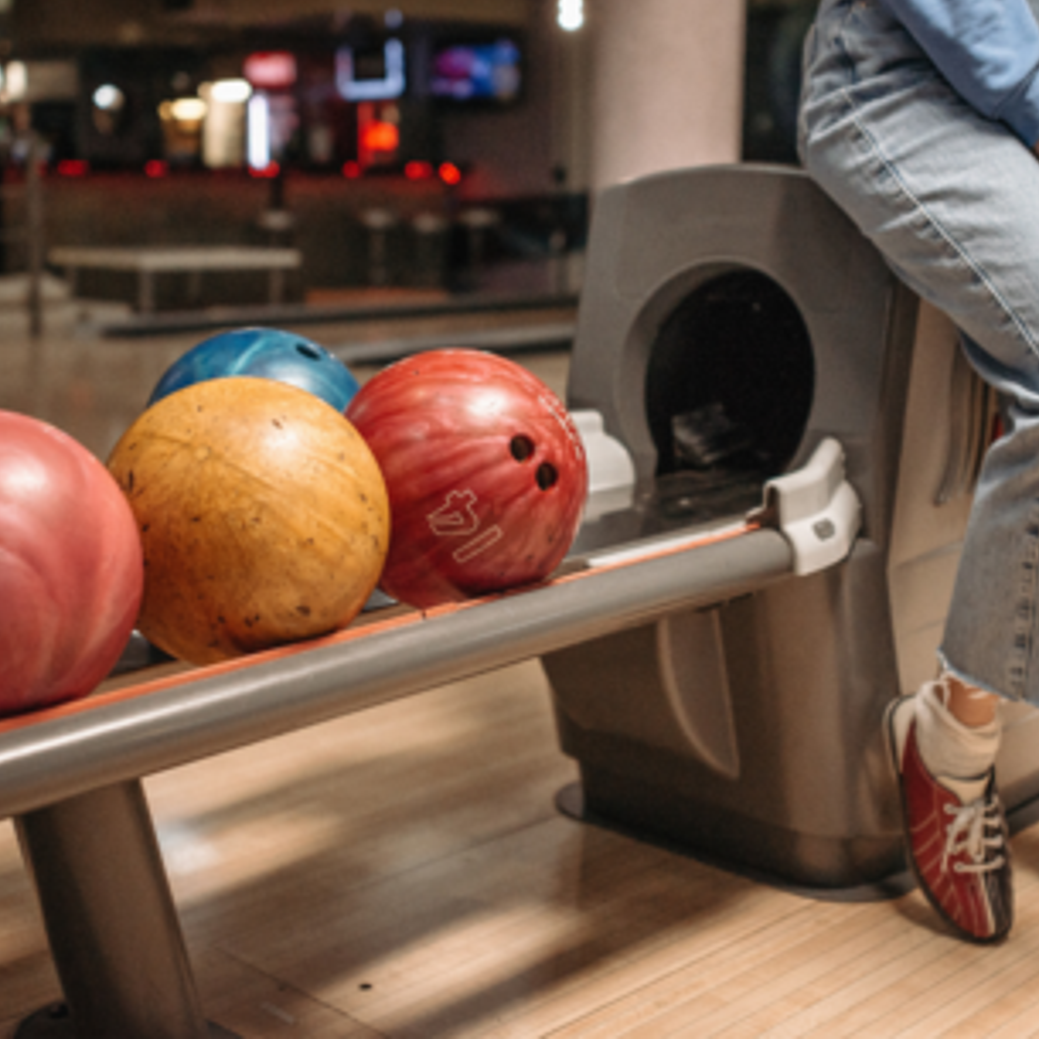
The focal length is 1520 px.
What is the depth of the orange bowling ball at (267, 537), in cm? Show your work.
Endpoints: (240, 376), (240, 655)
True size ≈ 19.3 cm
Apparent size = 655 - 376 = 279 px
Distance = focal length · true size / apparent size = 1520 · 19.3 / 279 = 105.1 cm
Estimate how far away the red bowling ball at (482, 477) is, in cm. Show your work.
Endpoints: (466, 348), (466, 598)
True size ≈ 19.6 cm
Apparent size = 598 - 348 = 250 px
Distance = focal length · true size / apparent size = 1520 · 19.6 / 250 = 119.2 cm
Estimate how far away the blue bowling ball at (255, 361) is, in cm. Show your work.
Endpoints: (158, 380), (358, 388)
True size ≈ 17.7 cm
Apparent size = √((358 - 158)² + (388 - 380)²) = 200 px
Distance = focal length · true size / apparent size = 1520 · 17.7 / 200 = 134.5 cm
